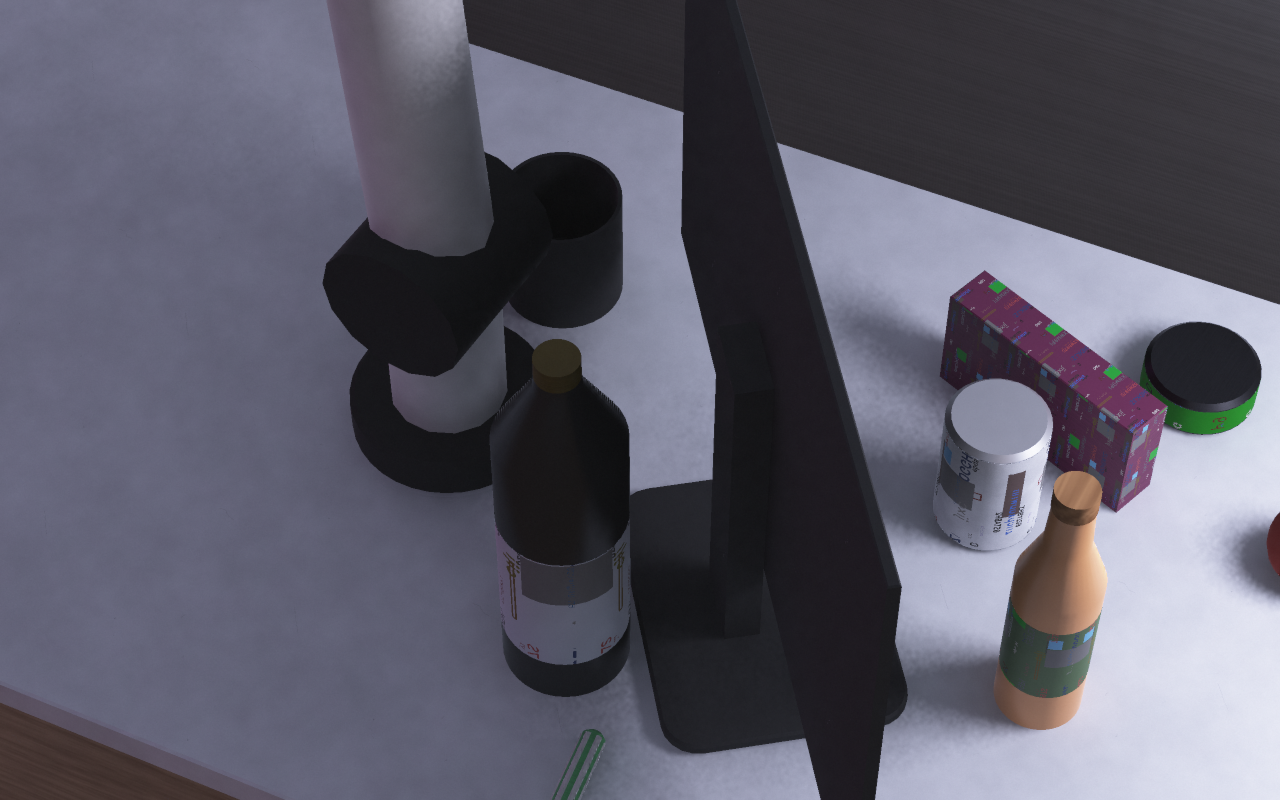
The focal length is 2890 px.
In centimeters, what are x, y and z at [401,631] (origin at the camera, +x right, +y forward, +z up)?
(-16.5, 200.0, -16.0)

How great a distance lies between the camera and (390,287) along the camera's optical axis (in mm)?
1922

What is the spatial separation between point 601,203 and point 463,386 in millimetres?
222

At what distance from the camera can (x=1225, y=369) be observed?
2.101 m

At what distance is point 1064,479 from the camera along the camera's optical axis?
1.794 metres

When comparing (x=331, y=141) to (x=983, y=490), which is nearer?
(x=983, y=490)

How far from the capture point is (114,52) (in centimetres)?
235.1

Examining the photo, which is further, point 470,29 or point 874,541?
point 470,29

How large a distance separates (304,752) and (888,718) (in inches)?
15.48

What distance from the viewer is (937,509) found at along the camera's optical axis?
2.045 m

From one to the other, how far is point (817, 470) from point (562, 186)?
1.868ft

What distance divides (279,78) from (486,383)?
425 mm

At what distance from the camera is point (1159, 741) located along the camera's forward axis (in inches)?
76.60

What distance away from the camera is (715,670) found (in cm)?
196.9

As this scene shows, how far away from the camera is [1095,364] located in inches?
79.90

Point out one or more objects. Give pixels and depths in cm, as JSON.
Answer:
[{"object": "mug", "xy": [576, 264], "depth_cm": 211.5}, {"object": "monitor", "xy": [789, 477], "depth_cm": 177.4}]

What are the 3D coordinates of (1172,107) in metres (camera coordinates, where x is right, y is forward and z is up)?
(0.437, 2.372, 0.240)

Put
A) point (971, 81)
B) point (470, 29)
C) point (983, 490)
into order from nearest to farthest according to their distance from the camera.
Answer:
point (983, 490) < point (971, 81) < point (470, 29)
